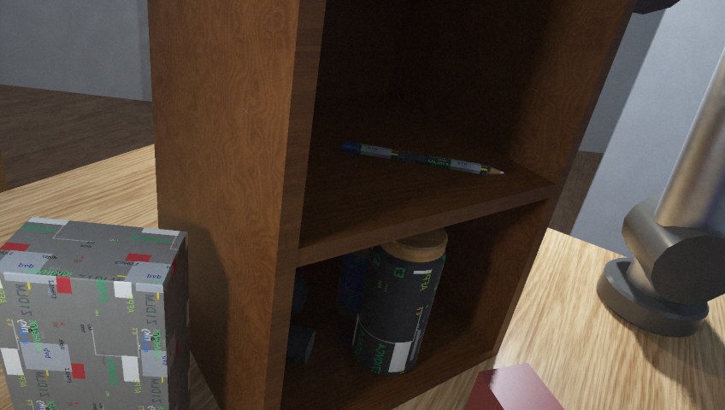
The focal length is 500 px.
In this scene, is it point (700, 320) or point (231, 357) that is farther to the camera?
point (700, 320)

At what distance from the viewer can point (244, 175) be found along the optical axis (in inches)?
11.94

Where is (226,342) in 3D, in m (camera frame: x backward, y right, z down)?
(-0.390, -0.105, 0.107)

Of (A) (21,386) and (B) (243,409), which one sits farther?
(B) (243,409)

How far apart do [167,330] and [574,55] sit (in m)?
0.37

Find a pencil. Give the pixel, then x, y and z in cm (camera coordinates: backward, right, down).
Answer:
(419, 158), at (-42.6, 4.8, -4.0)

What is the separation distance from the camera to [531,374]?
1.502 ft

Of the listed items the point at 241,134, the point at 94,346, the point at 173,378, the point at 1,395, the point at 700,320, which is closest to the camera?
the point at 241,134

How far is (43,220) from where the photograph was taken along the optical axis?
0.34 meters

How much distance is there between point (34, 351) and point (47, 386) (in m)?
0.03

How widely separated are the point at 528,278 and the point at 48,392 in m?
0.56

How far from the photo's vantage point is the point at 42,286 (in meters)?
0.29

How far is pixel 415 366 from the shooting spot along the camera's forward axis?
50.0 centimetres

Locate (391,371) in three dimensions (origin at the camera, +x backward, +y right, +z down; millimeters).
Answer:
(-473, 27, 157)

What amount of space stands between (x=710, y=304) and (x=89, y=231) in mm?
776

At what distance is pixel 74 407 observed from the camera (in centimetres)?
34.6

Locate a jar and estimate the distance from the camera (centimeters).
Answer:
(397, 301), 43.2 centimeters

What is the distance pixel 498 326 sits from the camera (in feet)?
1.72

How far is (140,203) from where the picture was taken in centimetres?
70.2
